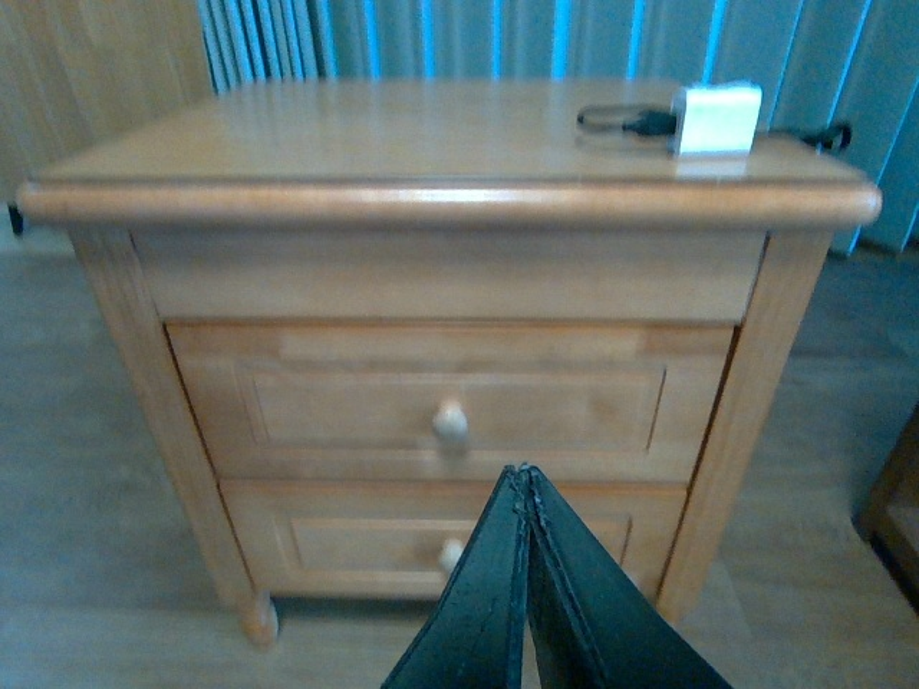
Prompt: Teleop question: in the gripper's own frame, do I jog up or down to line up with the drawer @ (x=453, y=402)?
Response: down

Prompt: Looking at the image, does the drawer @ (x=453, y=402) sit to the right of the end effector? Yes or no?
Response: No.

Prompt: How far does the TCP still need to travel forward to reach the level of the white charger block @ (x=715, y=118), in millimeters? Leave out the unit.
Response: 283

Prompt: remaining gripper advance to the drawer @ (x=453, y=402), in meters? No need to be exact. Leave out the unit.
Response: 0.25

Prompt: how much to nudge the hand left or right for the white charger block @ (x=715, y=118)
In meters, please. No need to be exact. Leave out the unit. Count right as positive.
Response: 0.14

